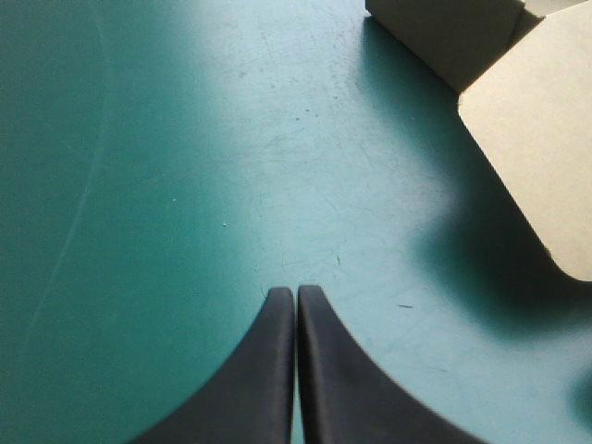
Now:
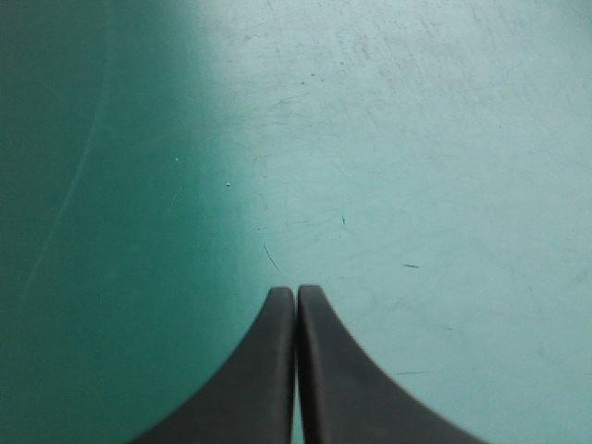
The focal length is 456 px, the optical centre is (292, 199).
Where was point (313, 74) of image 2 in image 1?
[307, 110]
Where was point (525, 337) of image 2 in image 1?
[517, 377]
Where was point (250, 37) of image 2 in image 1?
[245, 73]
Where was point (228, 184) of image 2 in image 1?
[224, 224]
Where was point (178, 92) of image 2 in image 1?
[176, 130]
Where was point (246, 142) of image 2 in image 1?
[242, 181]
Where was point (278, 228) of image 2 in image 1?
[275, 269]
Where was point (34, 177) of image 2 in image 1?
[34, 220]
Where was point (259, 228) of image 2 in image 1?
[256, 268]
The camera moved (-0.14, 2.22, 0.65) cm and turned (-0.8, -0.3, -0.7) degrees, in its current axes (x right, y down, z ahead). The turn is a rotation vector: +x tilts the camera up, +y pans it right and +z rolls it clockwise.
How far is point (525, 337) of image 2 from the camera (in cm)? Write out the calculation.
Same point in image 1: (517, 377)
Lens distortion: small
Corrected for the turn = (517, 377) rotated by (0.8, 0.3, 0.7) degrees = (517, 373)
Disparity in y = 373 - 337 = 36 px
Pixels from centre = 373 - 199 = 174 px
Depth = (focal length * move down - pixels from centre * move ahead) / disparity = (456 * 2.22 - 174 * 0.65) / 36 = (1012.32 - 113.1) / 36 = 899.22 / 36 = 25.0 cm
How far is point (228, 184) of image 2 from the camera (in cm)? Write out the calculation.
Same point in image 1: (224, 224)
Lens distortion: small
Corrected for the turn = (224, 224) rotated by (0.8, 0.3, 0.7) degrees = (226, 217)
Disparity in y = 217 - 184 = 33 px
Pixels from centre = 217 - 199 = 18 px
Depth = (focal length * move down - pixels from centre * move ahead) / disparity = (456 * 2.22 - 18 * 0.65) / 33 = (1012.32 - 11.7) / 33 = 1000.62 / 33 = 30.3 cm
